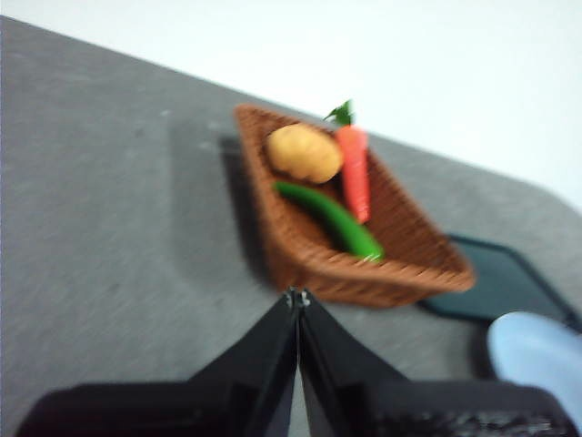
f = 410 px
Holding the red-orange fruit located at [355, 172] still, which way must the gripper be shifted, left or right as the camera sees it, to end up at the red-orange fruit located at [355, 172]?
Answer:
Right.
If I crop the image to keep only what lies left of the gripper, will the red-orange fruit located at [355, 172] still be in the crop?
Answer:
No.
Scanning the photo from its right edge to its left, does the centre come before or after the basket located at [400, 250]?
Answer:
After.
